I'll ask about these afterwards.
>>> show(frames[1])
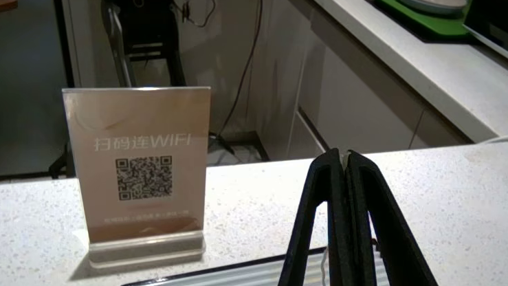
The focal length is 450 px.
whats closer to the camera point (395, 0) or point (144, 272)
point (144, 272)

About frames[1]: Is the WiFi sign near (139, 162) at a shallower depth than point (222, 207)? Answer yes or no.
yes

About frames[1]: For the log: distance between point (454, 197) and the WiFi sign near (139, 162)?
0.377 m

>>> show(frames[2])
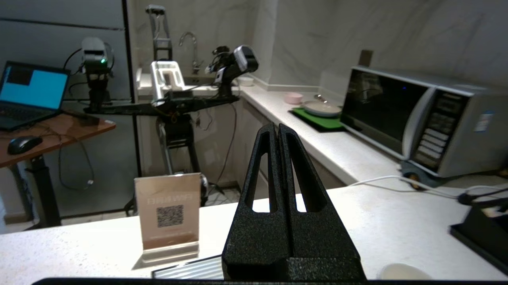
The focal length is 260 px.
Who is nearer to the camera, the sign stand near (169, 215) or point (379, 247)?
the sign stand near (169, 215)

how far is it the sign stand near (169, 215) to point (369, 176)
0.616 m

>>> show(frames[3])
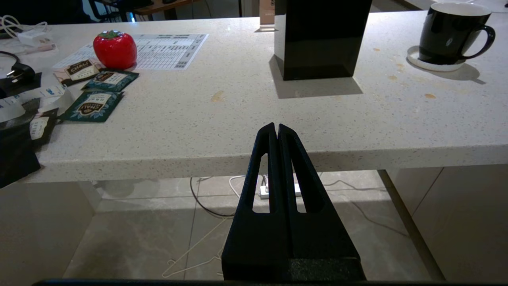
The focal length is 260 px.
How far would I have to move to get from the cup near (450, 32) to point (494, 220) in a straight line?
0.655 m

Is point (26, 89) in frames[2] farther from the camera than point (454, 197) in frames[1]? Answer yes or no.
yes

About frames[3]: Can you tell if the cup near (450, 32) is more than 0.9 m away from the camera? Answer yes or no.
no

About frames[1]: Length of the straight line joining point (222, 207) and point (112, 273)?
0.130 m

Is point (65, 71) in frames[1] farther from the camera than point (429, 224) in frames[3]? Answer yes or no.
yes

